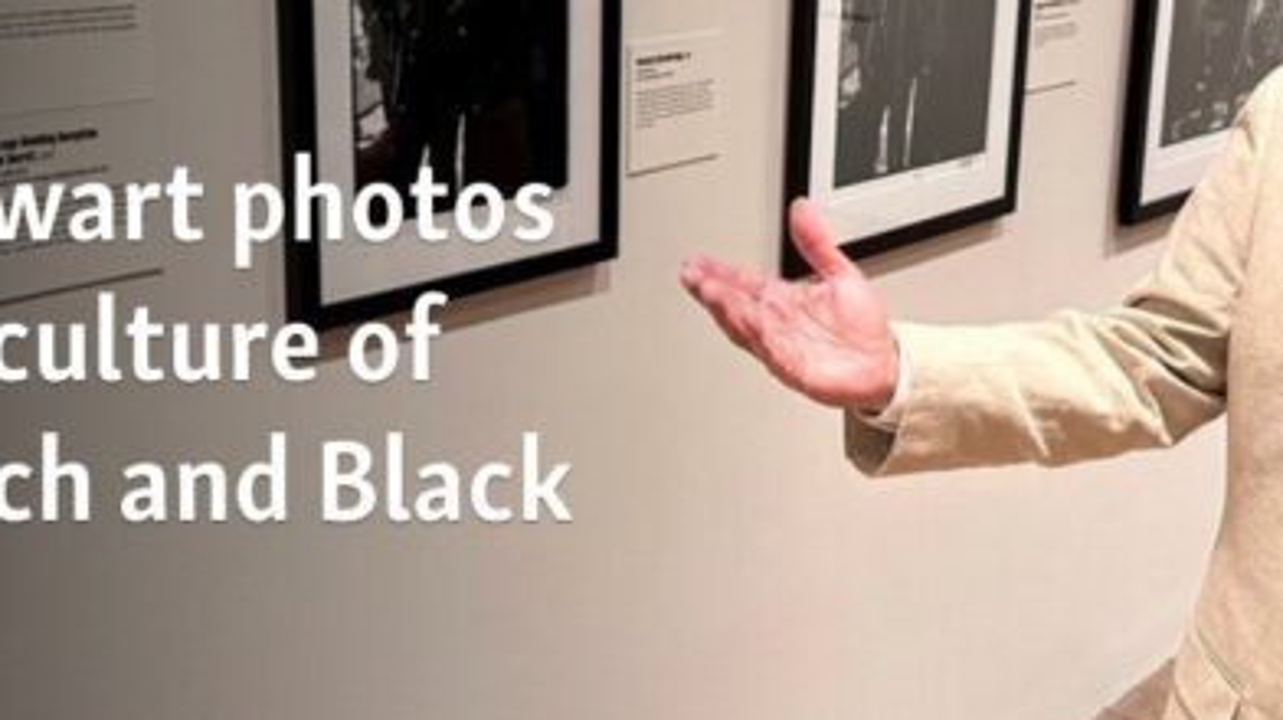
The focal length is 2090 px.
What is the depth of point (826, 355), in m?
1.51
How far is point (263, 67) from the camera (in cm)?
157.4
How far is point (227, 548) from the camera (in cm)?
162.8
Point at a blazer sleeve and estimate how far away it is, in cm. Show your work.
Position in the image: (1088, 351)
Edge pixels: (868, 472), (1251, 237)
Apparent size = sqrt((1251 - 868)**2 + (472 - 237)**2) = 449 px
Physical size ~ 33.7 cm
Distance = focal length * physical size / apparent size = 2090 * 33.7 / 449 = 156.9 cm
